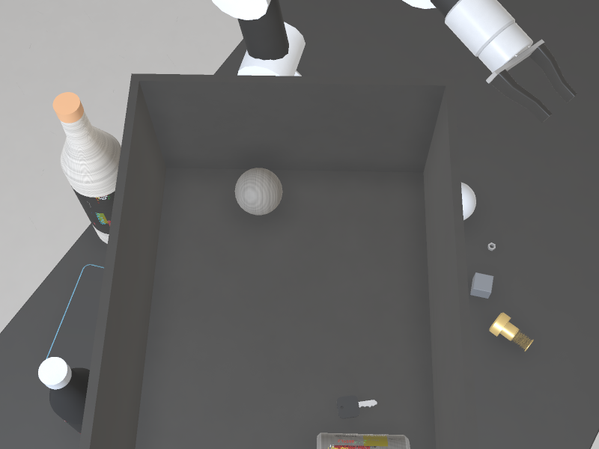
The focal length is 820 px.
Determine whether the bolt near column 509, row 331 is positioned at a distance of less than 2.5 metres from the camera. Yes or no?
yes

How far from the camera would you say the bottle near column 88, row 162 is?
about 0.974 metres

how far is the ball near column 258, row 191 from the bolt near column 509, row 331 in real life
about 0.382 metres

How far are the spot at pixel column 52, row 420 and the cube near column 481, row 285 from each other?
about 0.590 metres

